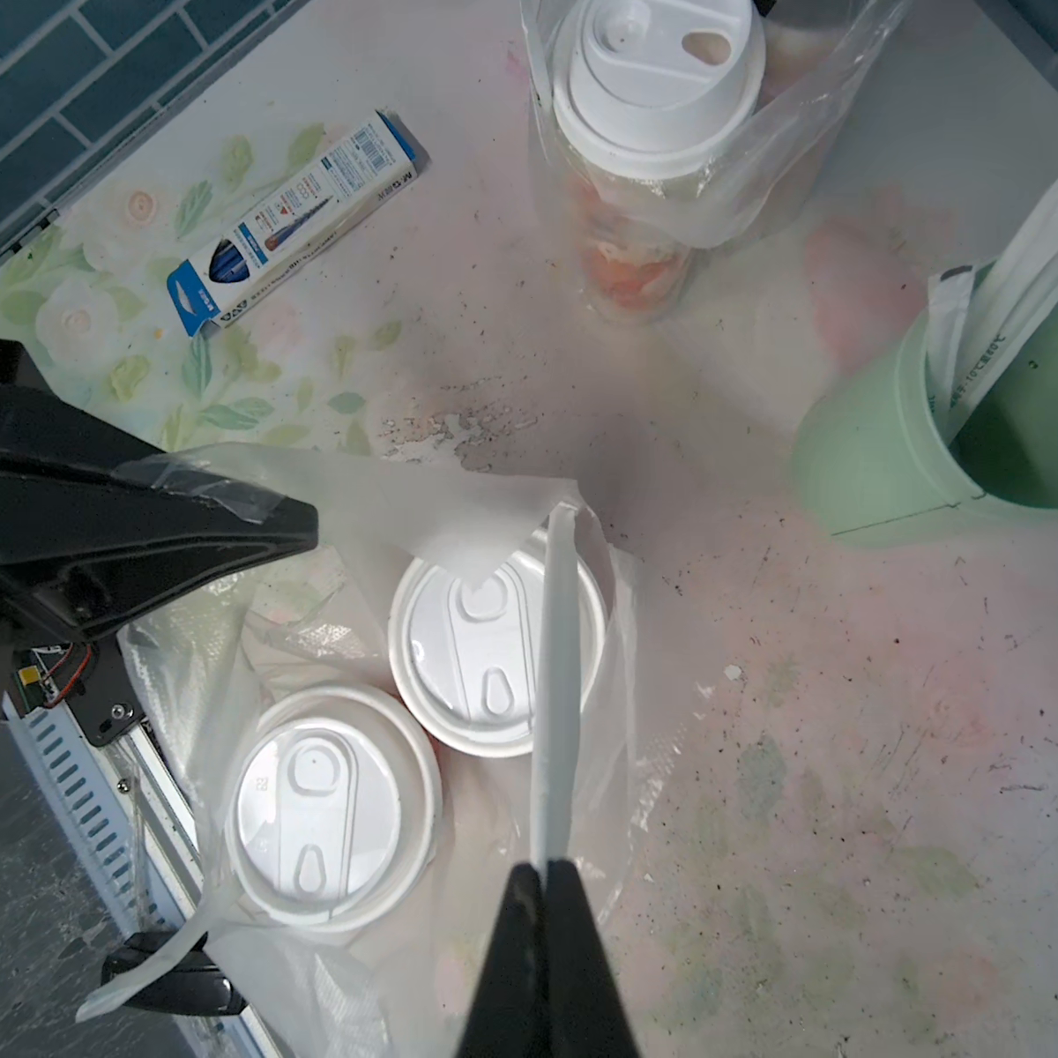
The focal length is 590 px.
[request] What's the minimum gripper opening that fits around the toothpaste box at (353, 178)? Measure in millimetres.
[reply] Side to side, the width of the toothpaste box at (353, 178) is about 54 millimetres.
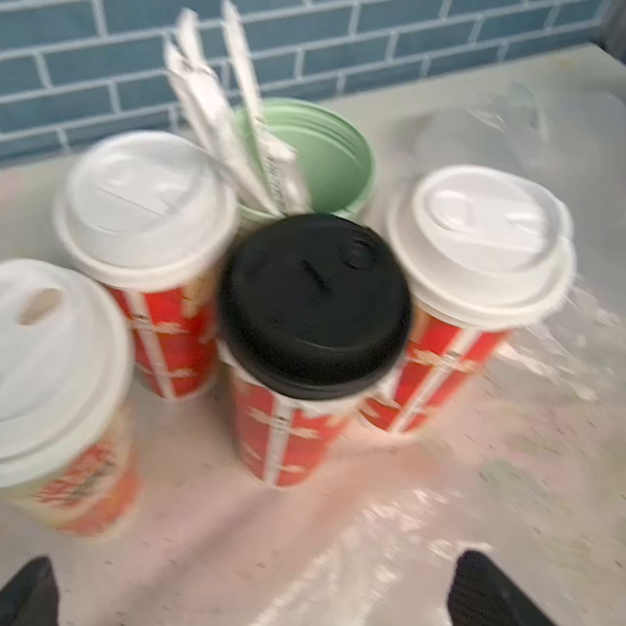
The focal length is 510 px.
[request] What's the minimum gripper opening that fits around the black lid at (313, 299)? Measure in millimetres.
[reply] Side to side, the width of the black lid at (313, 299) is about 83 millimetres.
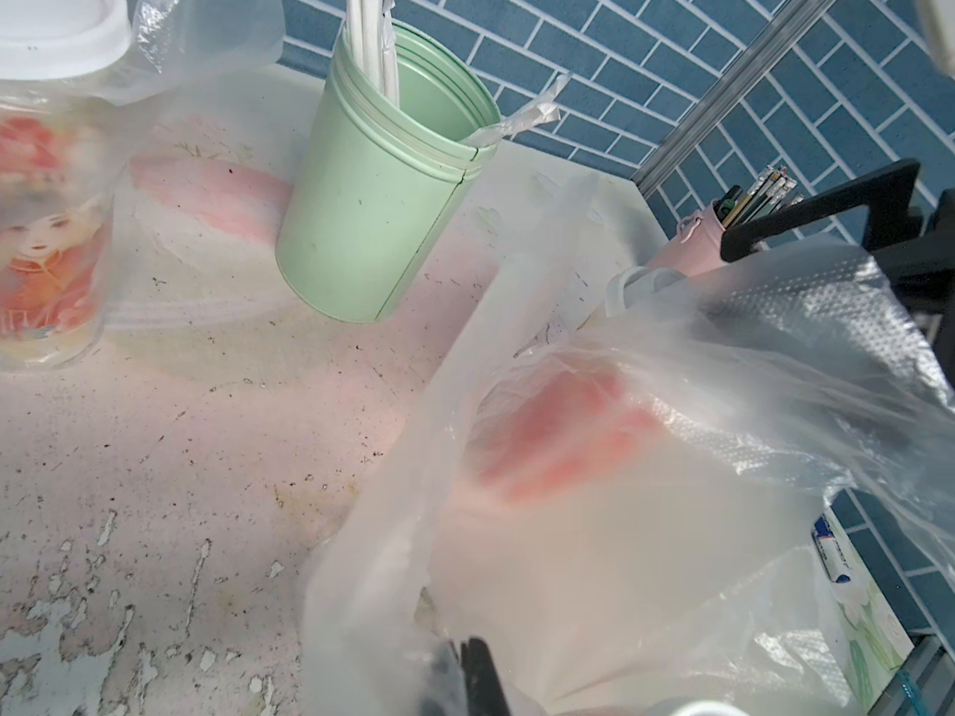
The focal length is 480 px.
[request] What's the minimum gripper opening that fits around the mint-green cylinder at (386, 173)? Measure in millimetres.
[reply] Side to side, the width of the mint-green cylinder at (386, 173) is about 99 millimetres.
